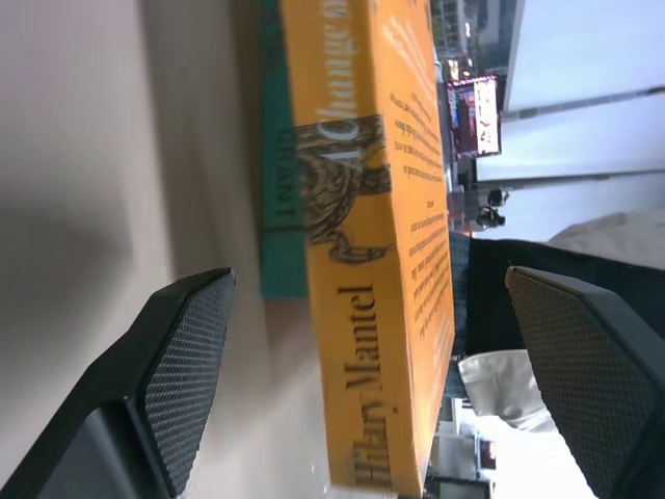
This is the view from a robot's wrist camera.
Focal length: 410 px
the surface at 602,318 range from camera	68 millimeters.
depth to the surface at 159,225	122 millimeters.
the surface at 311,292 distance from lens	119 millimeters.
